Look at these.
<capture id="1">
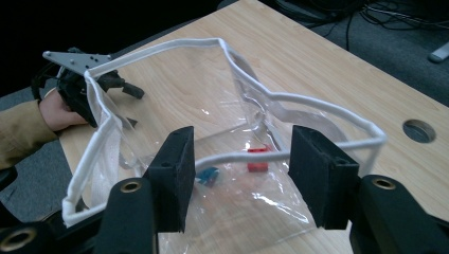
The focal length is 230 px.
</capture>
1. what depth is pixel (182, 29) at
About 23.6in.
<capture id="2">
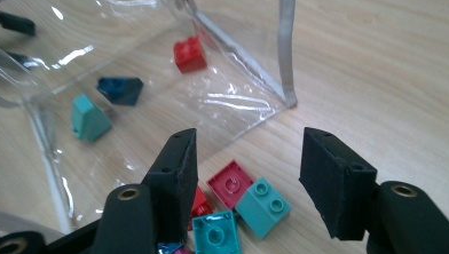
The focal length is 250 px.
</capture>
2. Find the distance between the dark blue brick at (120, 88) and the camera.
About 10.5in.
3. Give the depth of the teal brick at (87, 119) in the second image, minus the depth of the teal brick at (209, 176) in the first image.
-4.7in.
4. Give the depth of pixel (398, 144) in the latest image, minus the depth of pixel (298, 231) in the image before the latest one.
-4.1in.
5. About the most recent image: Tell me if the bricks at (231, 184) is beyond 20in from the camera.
No.
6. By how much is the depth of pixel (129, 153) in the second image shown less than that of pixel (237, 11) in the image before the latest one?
14.7in.
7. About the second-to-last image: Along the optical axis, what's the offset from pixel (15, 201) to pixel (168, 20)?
About 22.0in.
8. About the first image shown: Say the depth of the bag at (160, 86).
About 19.4in.
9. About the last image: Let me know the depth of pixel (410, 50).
About 10.0in.
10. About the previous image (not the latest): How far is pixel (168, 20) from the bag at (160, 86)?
About 51.8in.
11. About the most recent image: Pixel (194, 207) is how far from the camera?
About 7.3in.
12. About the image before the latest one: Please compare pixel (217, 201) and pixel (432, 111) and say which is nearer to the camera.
Pixel (217, 201).
